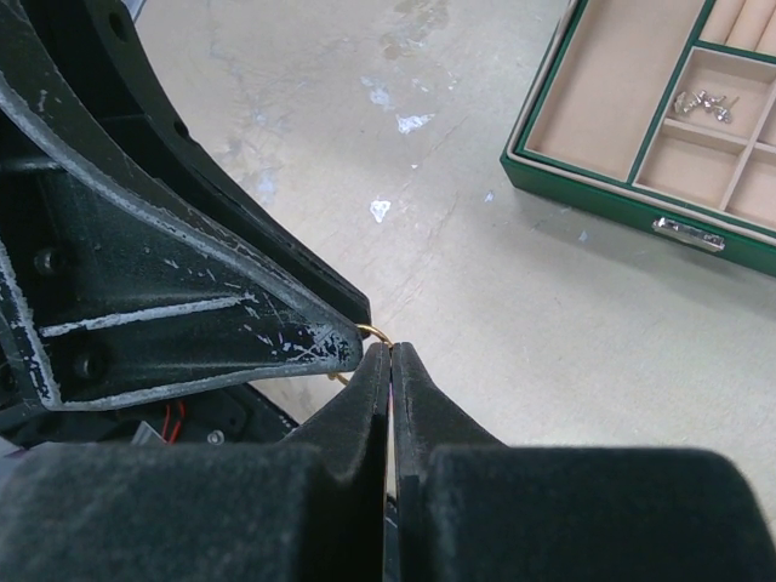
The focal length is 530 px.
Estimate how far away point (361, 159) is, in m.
0.417
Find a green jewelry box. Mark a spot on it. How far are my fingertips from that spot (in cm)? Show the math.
Where the fingertips would meet: pixel (390, 353), depth: about 15.0 cm
Green jewelry box: pixel (709, 182), depth: about 29.2 cm
Ahead = object depth - fingertip depth = 29.2 - 15.0 = 14.2 cm
Right of the fingertips: about 17.7 cm
Down from the fingertips: about -8.1 cm
Distance = sqrt(ahead^2 + right^2 + down^2) = sqrt(14.2^2 + 17.7^2 + (-8.1)^2) = 24.1 cm
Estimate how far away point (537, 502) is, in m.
0.032
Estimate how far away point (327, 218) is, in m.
0.425
